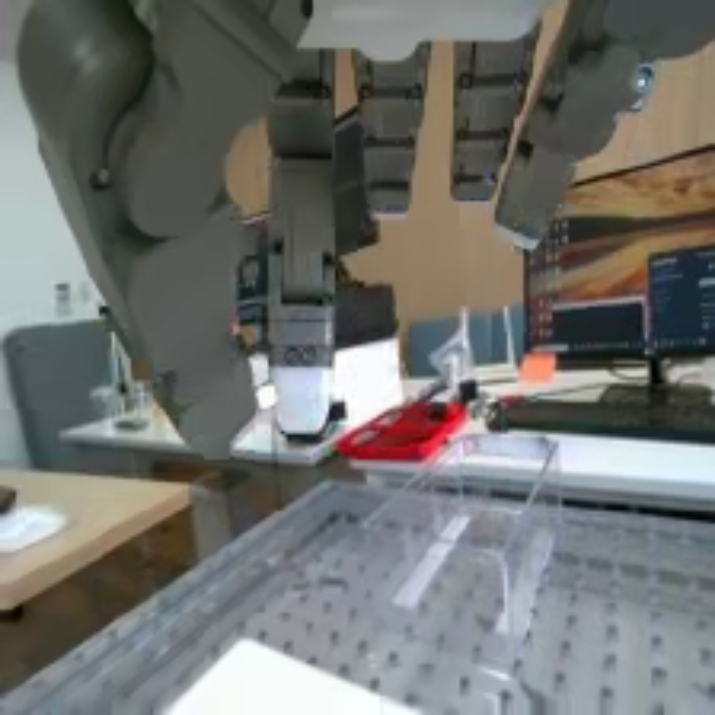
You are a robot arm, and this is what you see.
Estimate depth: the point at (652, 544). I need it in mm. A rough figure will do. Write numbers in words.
three hundred sixty millimetres
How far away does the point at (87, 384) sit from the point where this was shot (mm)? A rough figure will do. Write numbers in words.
three thousand six hundred twenty-two millimetres
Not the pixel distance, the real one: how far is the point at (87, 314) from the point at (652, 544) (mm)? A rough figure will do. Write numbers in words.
four thousand six hundred eighty-one millimetres
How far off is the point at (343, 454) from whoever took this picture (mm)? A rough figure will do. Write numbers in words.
nine hundred fifty-one millimetres
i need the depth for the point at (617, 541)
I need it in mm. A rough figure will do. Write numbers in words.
three hundred seventy millimetres
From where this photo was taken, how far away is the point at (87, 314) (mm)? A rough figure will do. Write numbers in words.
four thousand seventy-six millimetres
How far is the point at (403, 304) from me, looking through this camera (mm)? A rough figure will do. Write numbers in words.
three thousand fifty-five millimetres
